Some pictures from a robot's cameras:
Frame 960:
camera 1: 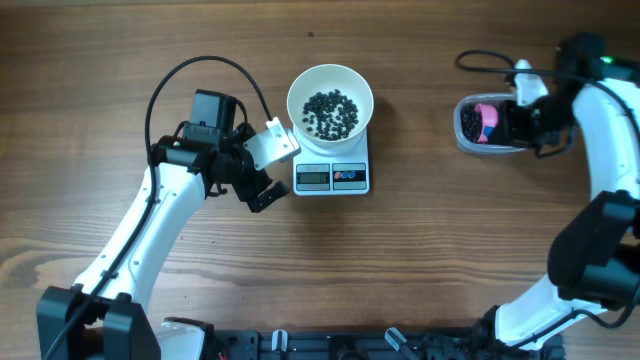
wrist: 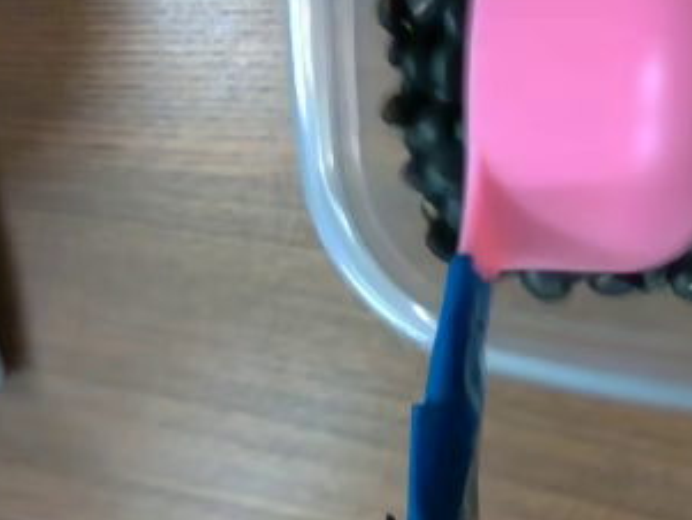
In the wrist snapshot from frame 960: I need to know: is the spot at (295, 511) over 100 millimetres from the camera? yep
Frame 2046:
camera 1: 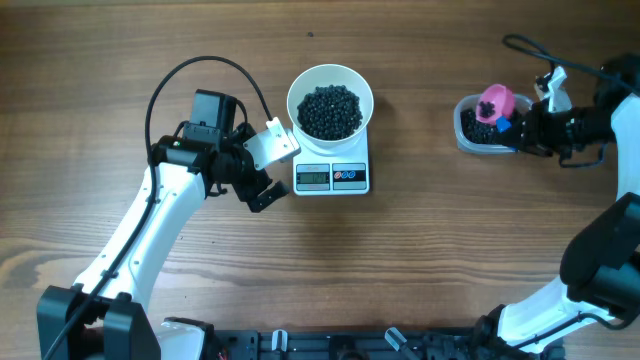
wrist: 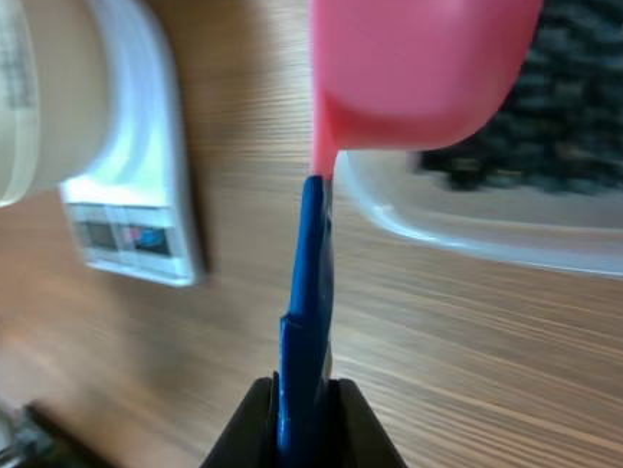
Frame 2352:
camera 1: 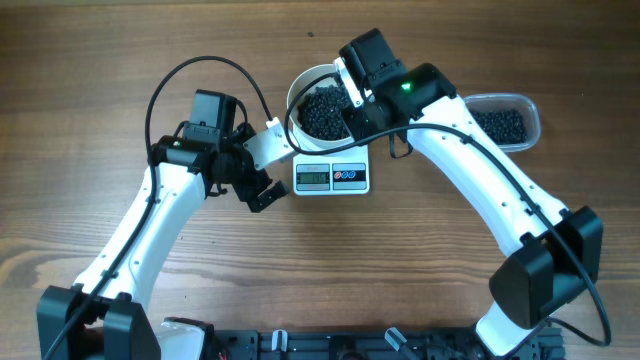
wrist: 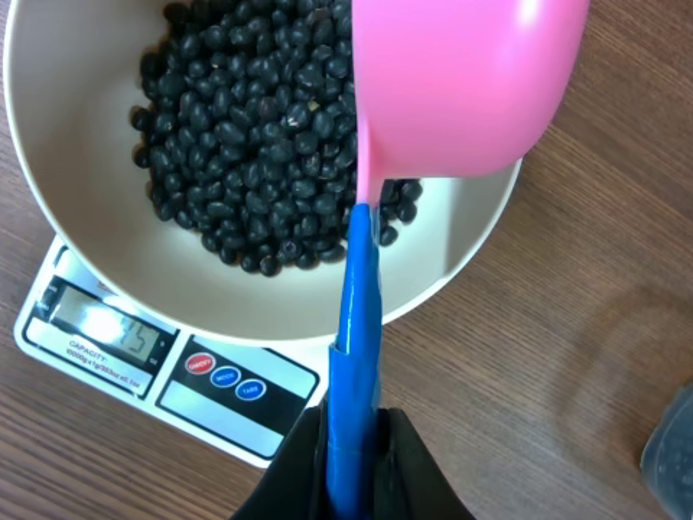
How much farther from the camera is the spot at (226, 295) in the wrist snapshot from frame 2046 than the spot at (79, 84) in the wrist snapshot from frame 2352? 174 millimetres
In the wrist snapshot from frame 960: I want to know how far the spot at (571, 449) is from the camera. 214 millimetres
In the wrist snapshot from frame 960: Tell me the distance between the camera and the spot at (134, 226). 260 millimetres
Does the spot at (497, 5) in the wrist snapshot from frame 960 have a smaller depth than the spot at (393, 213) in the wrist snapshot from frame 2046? yep
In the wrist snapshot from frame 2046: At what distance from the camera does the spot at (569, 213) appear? 158 millimetres
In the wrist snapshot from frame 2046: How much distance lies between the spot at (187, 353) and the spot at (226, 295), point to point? 86 millimetres
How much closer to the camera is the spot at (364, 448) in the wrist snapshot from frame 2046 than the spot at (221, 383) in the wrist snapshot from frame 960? 198 millimetres
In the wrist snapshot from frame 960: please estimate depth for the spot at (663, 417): 199 millimetres
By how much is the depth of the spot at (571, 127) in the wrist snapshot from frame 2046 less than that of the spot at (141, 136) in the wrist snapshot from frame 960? 100 millimetres
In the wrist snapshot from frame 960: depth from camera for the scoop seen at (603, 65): 103 millimetres
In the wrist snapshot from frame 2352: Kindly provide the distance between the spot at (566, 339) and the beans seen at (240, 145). 211 millimetres
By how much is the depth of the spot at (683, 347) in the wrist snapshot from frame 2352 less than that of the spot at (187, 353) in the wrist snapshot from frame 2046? 118 millimetres
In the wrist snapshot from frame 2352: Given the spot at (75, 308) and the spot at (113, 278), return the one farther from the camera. the spot at (75, 308)
